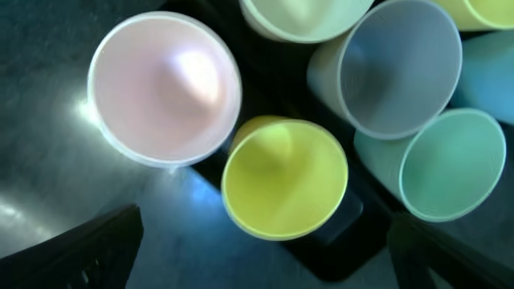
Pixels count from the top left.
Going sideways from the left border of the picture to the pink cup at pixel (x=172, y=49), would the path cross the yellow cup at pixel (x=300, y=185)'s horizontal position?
no
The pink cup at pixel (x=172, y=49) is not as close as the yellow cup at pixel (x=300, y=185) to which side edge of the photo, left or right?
right
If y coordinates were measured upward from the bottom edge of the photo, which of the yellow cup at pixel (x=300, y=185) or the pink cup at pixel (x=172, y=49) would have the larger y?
the pink cup
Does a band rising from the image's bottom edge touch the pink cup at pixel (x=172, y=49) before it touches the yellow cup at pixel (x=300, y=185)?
no
